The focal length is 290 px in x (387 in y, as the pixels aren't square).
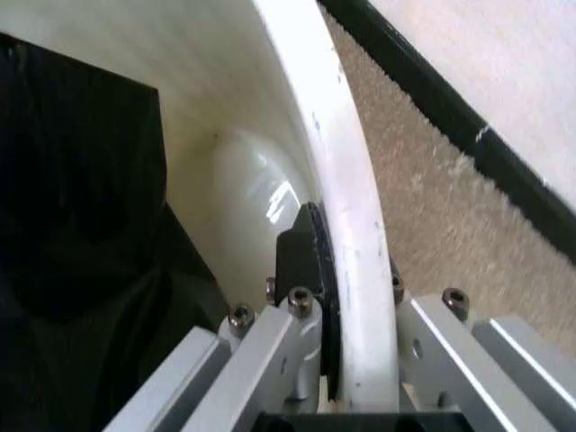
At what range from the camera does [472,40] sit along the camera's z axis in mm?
278

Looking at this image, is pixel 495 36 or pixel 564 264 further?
pixel 564 264

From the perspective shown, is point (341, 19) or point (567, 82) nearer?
point (567, 82)

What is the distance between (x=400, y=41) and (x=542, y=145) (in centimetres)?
16.7

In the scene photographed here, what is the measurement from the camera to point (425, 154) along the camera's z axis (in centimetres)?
38.0

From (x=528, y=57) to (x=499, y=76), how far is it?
0.03m

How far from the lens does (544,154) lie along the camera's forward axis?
293mm

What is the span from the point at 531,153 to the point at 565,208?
0.06 meters

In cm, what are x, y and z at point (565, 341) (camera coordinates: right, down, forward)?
(33.9, 11.2, 34.8)

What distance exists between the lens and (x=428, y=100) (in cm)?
36.3

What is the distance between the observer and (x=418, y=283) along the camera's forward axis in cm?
36.5

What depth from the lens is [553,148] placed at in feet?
0.93

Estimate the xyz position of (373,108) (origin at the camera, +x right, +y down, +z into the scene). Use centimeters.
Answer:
(11.8, -10.9, 38.7)

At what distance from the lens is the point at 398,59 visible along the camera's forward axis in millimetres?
361

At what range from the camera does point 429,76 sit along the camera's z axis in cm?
34.4

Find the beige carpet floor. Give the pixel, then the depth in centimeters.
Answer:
[432,199], 37.5 centimeters

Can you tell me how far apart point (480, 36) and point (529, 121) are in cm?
8.3

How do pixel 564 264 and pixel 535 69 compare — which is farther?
pixel 564 264
